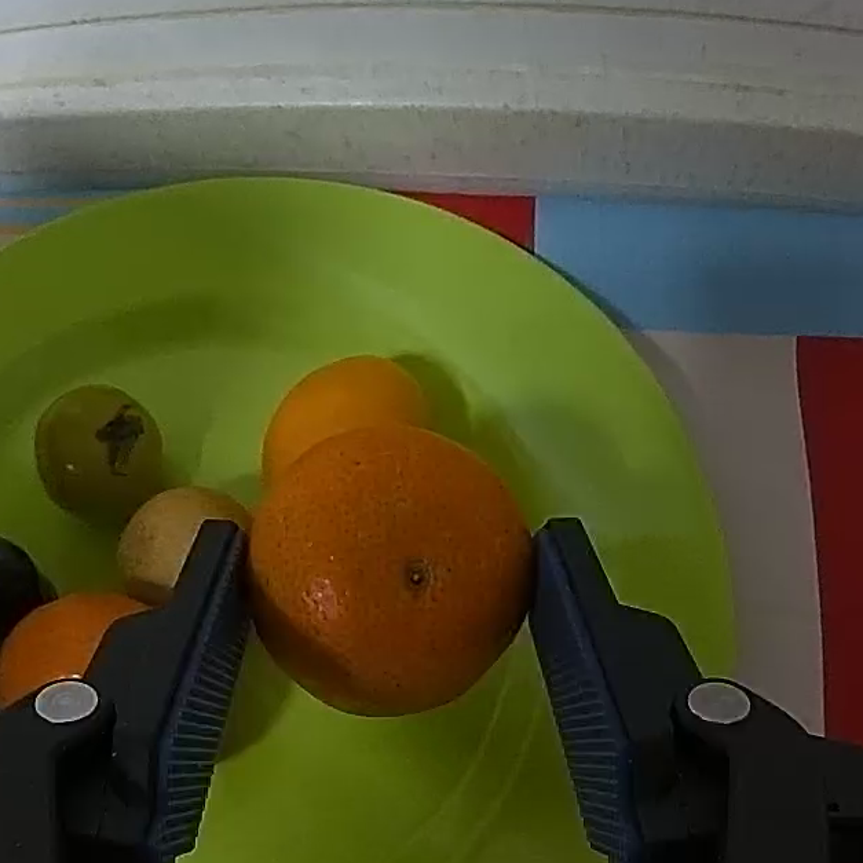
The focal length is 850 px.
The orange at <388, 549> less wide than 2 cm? no
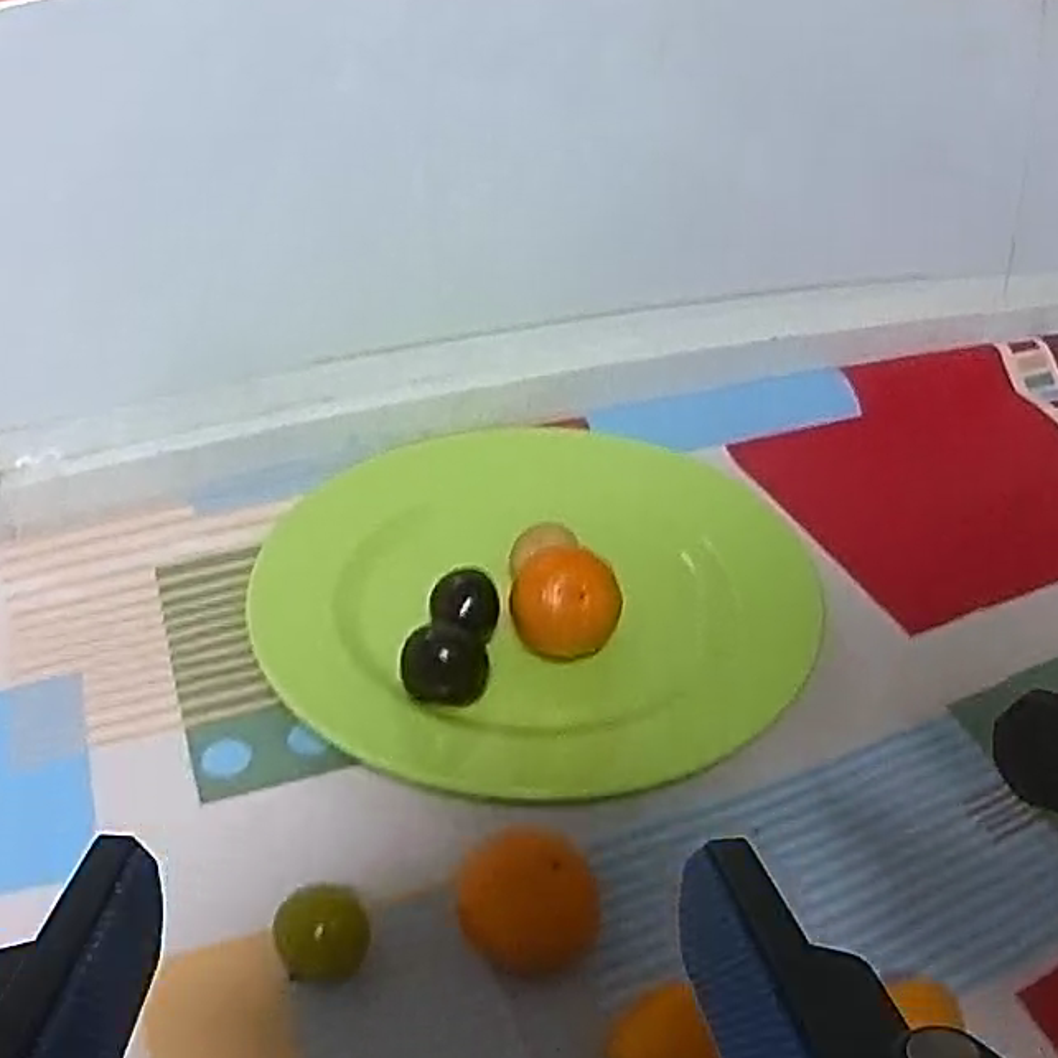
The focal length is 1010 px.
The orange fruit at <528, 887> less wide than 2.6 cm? no
